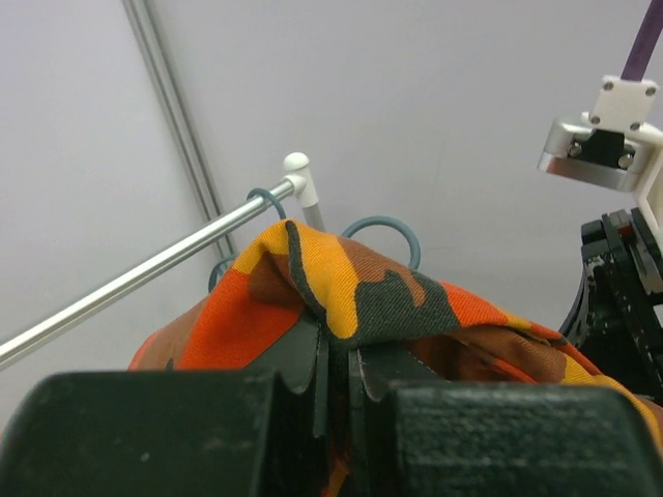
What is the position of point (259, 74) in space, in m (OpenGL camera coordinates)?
(-0.113, 0.256, -0.588)

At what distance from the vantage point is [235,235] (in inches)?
30.94

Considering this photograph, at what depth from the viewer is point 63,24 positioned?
52.3 cm

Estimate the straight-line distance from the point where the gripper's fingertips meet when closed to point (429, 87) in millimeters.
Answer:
427

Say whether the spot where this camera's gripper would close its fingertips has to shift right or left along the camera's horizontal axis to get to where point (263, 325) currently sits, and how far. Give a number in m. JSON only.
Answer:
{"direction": "left", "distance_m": 0.026}

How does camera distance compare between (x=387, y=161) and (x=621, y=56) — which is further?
(x=387, y=161)

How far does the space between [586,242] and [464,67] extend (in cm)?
33.5

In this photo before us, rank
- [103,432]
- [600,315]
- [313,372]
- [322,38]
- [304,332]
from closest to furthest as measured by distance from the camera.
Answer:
[103,432]
[313,372]
[304,332]
[600,315]
[322,38]

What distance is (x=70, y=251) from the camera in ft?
1.82

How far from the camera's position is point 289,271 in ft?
0.41

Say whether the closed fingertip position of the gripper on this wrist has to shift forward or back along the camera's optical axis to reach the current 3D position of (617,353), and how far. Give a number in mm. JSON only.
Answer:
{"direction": "forward", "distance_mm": 50}

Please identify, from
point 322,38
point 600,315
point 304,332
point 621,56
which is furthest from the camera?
point 322,38

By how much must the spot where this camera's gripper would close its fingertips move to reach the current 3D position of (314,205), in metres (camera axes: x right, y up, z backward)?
(-0.028, 0.072, -0.343)

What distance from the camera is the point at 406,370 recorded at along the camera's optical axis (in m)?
0.08

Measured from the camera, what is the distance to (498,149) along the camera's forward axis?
1.634 ft

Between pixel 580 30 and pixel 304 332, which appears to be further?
pixel 580 30

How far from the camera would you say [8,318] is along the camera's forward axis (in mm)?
495

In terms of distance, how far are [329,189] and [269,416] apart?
612 mm

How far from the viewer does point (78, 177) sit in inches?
21.86

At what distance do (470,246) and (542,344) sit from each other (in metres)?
0.48

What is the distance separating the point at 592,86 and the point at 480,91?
114mm

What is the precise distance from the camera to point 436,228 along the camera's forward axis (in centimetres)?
59.0

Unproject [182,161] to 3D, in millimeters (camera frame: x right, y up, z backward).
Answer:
(-269, 154, -704)

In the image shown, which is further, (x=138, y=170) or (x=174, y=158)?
(x=174, y=158)

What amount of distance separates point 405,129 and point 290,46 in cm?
19.4

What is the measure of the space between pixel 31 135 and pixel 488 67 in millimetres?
561

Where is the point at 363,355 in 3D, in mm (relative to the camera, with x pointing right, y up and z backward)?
(6, -23, -86)
